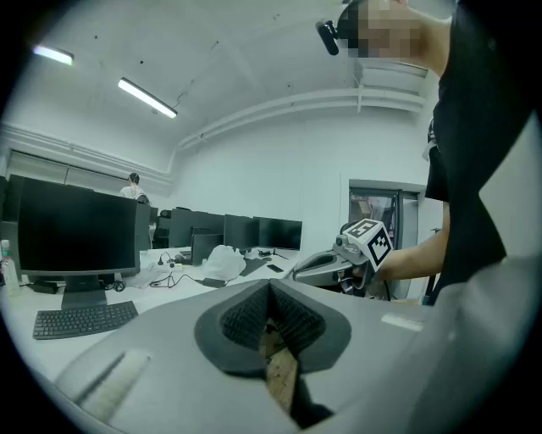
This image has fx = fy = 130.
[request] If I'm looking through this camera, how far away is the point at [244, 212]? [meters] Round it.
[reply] 2.00 m
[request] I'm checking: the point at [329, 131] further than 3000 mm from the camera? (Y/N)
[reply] N
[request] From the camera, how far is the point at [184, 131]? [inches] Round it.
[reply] 99 in
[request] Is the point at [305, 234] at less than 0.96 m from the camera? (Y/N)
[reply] N
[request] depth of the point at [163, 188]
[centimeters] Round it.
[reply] 289 cm
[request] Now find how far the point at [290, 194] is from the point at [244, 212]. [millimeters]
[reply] 779 mm
